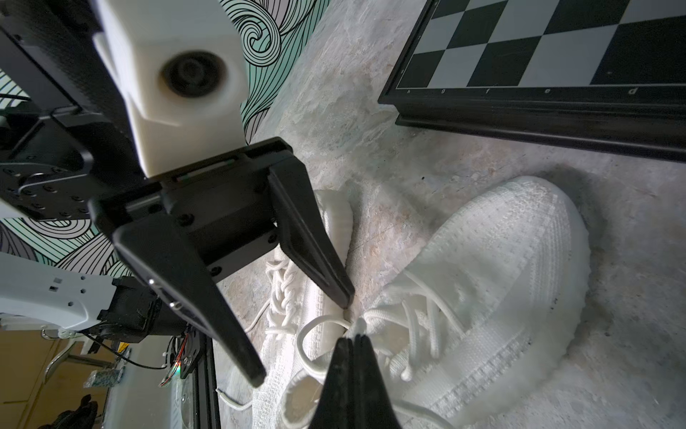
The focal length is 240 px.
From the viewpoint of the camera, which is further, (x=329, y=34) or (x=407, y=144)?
(x=329, y=34)

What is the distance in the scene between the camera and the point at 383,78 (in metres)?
0.331

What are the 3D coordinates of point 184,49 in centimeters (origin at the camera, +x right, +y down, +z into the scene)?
(-4.9, -4.5, 7.1)

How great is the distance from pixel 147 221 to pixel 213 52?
78 mm

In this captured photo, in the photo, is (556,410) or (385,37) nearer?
(556,410)

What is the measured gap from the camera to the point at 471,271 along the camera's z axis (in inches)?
5.61

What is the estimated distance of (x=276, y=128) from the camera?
1.778 ft

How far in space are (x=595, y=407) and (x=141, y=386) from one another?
31.36 inches

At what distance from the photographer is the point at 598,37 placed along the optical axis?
135mm

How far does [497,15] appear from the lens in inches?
7.21

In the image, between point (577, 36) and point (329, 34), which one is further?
point (329, 34)

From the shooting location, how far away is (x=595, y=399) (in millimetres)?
119

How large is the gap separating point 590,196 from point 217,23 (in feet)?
0.666

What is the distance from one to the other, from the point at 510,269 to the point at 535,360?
0.045 metres

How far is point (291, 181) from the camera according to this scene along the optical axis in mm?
138

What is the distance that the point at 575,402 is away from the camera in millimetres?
123

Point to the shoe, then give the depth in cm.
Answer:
(512,260), 13.5 cm

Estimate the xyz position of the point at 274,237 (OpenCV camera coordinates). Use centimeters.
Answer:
(-5.2, 1.7, 16.8)
